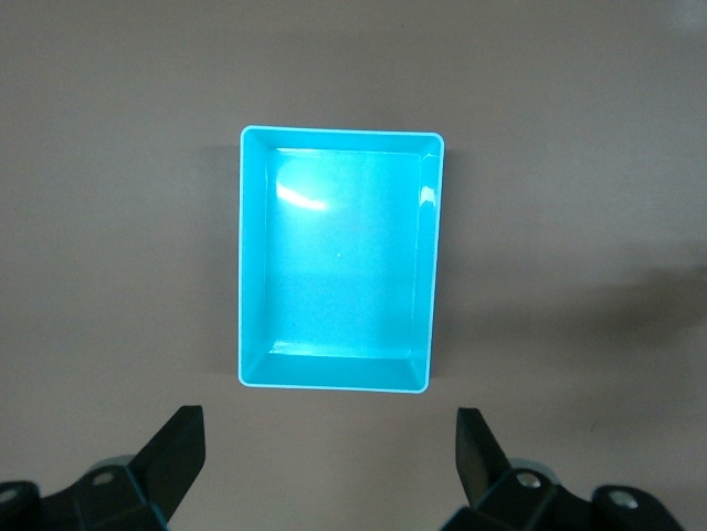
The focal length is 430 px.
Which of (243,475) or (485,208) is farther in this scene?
(243,475)

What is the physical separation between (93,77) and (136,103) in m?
0.07

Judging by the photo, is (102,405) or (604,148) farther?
(102,405)

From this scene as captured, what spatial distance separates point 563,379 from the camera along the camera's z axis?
642mm

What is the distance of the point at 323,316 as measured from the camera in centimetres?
63.2

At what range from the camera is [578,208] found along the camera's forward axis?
61.3cm

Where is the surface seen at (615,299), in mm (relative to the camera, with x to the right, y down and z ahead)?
(382, 43, 628)

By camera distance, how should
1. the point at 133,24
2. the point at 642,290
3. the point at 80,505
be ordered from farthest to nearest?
the point at 642,290 > the point at 133,24 > the point at 80,505

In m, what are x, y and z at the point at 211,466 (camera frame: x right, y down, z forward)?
(-0.224, 0.302, 0.656)

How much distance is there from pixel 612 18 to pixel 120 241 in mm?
757

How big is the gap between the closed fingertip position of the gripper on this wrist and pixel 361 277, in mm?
464

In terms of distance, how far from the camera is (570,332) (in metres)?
0.63

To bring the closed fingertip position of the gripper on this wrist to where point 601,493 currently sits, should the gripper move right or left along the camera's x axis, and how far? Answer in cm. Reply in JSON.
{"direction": "right", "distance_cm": 6.8}

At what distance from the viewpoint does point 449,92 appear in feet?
1.95

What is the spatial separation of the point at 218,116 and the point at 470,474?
0.59 m

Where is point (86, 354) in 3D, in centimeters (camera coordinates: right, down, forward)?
(-40.4, 12.6, 63.5)

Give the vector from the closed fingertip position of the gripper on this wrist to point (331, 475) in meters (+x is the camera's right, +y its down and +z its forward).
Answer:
(-0.028, 0.254, 0.494)

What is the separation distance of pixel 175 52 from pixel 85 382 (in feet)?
1.63

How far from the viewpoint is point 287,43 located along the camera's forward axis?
58.6 cm

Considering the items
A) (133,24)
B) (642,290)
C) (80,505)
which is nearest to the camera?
(80,505)

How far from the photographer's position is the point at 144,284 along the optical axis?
62.3 centimetres

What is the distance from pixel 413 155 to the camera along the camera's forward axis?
1.976ft

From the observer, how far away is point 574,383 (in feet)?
2.11

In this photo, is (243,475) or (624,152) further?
(243,475)

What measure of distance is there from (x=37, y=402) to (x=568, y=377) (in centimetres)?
80.5

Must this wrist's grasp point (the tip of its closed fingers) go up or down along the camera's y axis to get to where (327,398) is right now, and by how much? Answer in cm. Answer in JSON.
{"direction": "down", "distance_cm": 13.1}

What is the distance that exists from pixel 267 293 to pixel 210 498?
0.34m
